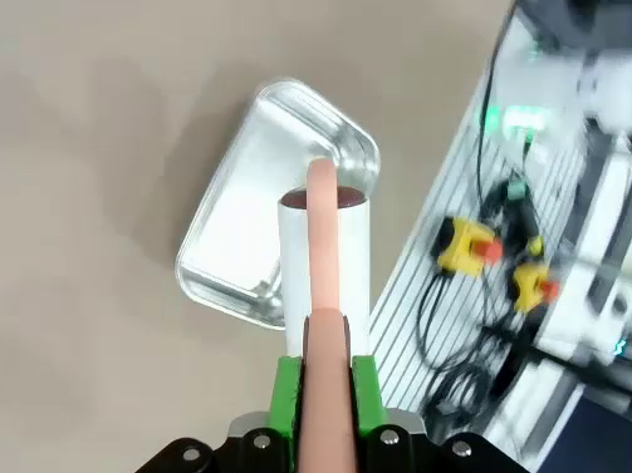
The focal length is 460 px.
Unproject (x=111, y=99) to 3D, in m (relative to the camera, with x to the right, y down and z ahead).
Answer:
(-0.159, -0.109, 0.322)

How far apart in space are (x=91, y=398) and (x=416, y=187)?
1.291 ft

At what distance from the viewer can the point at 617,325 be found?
1.164 metres

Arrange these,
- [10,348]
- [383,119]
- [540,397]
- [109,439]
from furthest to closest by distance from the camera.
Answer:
1. [540,397]
2. [383,119]
3. [109,439]
4. [10,348]

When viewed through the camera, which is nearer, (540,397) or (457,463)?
(457,463)

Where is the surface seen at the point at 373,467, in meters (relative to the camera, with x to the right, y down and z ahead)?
(0.013, 0.052, 0.092)

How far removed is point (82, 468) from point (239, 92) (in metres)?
0.382

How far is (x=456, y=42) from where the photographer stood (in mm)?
477

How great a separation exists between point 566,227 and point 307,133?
0.789m

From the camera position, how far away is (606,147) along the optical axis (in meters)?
0.925

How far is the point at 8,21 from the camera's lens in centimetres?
26.4

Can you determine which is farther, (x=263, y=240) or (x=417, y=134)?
(x=417, y=134)

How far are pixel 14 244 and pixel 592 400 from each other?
3.555 feet

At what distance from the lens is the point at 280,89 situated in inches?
13.41

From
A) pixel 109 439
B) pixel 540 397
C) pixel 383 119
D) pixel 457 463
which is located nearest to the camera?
pixel 457 463

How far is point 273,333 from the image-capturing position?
0.441 m

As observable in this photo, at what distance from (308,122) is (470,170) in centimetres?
43.1

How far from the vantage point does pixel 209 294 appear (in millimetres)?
359

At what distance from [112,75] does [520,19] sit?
72.9 centimetres

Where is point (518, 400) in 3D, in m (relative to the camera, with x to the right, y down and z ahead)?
(0.460, 0.369, 0.919)

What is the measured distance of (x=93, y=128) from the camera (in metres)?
0.320

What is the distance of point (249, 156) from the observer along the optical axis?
1.281 ft

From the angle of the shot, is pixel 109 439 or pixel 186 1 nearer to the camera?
pixel 186 1
